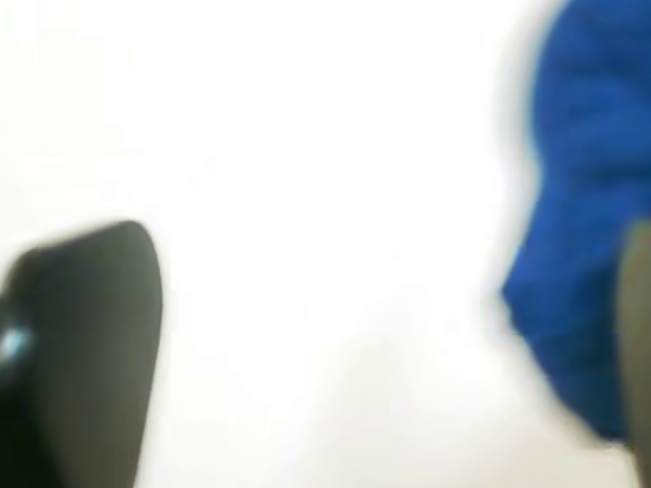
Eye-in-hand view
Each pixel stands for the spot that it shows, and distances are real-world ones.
What is the Euclidean distance between the point at 589,233 and the point at 79,178? -> 22.0 cm
Relative to the camera, is the point at 284,448 farther off than the point at 339,15? Answer yes or no. -> Yes
What is the depth separation between the point at 240,10 and the point at 79,178, the farther of the two? -> 8.1 cm
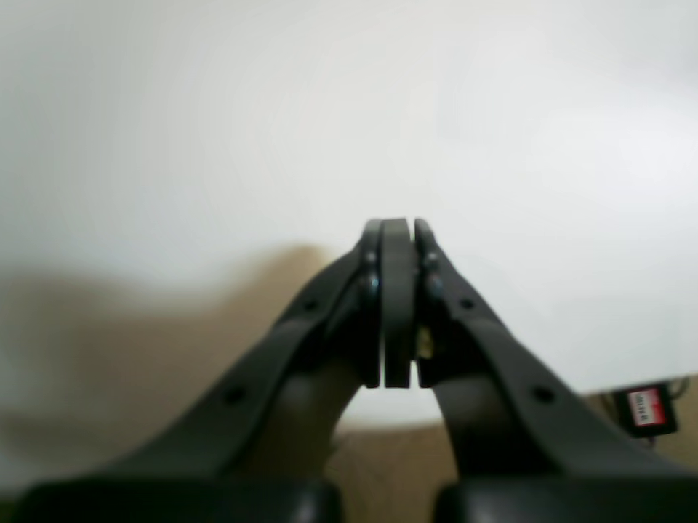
What is the Euclidean distance between the point at 352,171 and the point at 76,464? -> 20.2 cm
